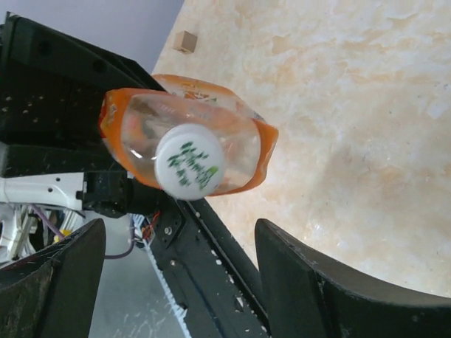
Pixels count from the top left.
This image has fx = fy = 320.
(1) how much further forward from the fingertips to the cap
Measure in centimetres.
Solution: 0.8 centimeters from the fingertips.
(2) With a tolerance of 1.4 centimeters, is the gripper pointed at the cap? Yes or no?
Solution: No.
